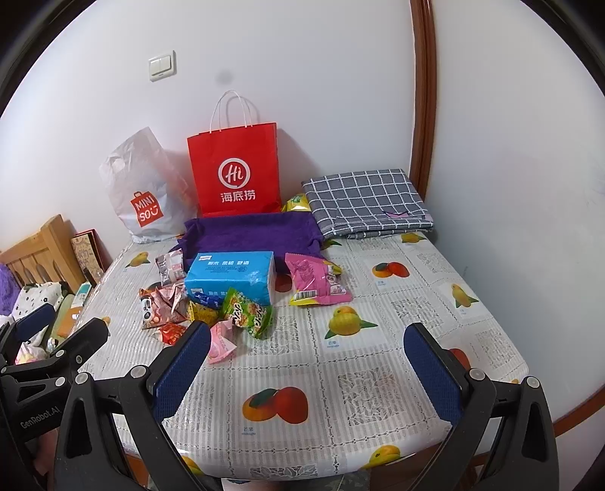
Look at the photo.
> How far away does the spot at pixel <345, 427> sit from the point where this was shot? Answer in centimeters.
22.5 cm
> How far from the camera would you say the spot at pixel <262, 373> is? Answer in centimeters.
28.9 cm
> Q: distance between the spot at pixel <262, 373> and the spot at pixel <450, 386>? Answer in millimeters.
278 mm
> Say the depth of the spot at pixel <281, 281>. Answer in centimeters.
44.8 cm
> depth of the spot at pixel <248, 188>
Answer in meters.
0.580 m
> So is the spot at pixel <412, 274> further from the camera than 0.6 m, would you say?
No
